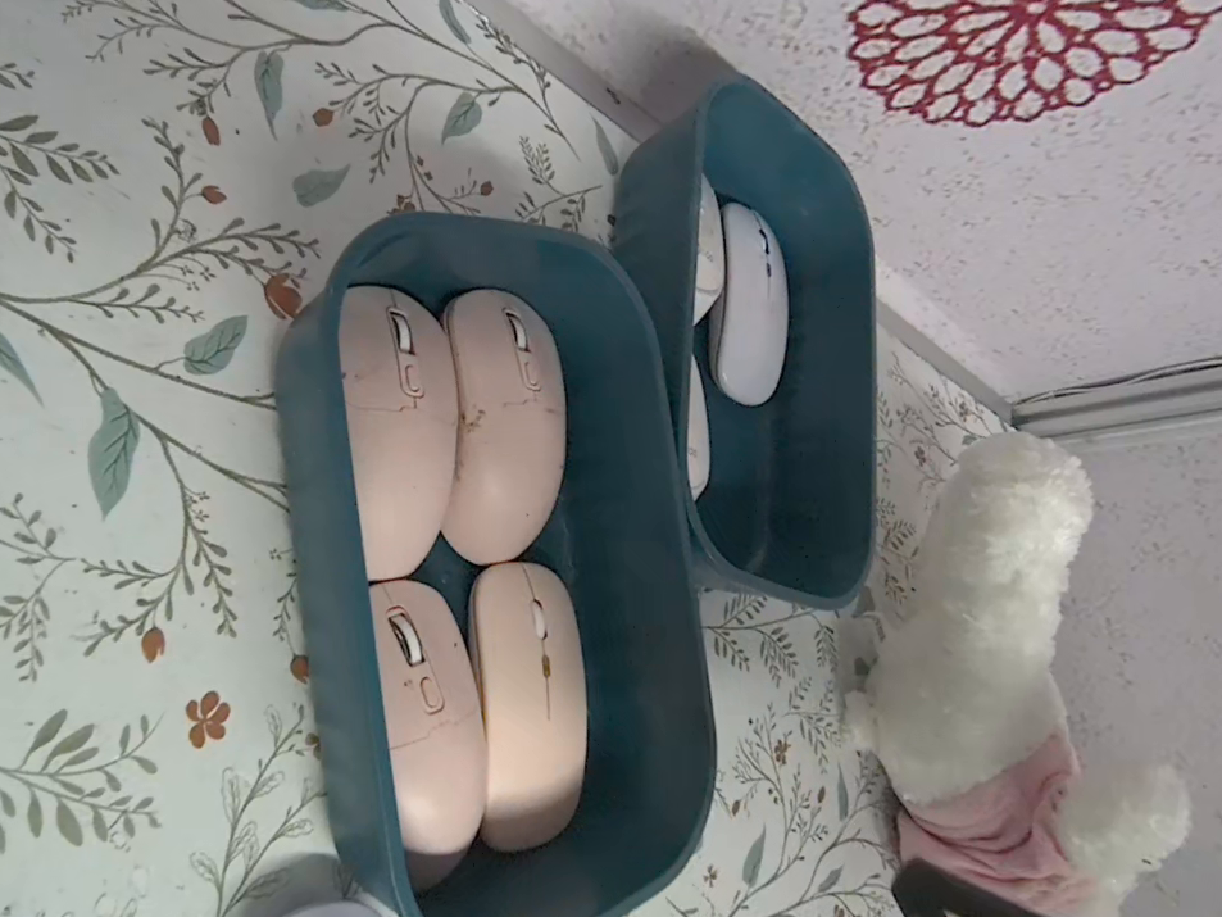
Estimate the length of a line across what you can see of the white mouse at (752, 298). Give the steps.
Real size ≈ 10.8 cm
Opposite edges: (741, 402), (761, 216)
Size in pixels = √((761 − 741)² + (402 − 216)²) = 187 px
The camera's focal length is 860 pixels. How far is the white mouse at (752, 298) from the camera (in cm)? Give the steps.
Distance from the camera = focal length × real size ÷ size in pixels = 860 × 10.8 ÷ 187 = 49.7 cm
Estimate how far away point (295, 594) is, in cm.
32.4
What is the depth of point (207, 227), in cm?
32.2
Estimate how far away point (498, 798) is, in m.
0.342
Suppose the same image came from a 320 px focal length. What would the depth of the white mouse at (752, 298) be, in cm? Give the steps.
Distance from the camera = focal length × real size ÷ size in pixels = 320 × 10.8 ÷ 187 = 18.5 cm
